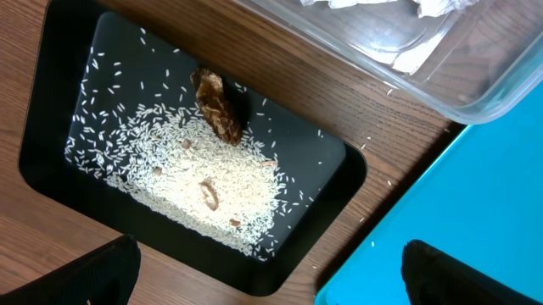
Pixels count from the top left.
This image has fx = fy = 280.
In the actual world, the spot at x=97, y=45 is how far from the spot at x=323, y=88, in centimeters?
20.5
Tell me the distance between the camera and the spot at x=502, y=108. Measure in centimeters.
13.2
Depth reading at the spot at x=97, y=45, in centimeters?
24.4
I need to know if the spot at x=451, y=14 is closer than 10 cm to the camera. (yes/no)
no
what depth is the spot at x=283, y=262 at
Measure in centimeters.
29.6
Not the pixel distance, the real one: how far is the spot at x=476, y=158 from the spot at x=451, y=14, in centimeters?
12.5
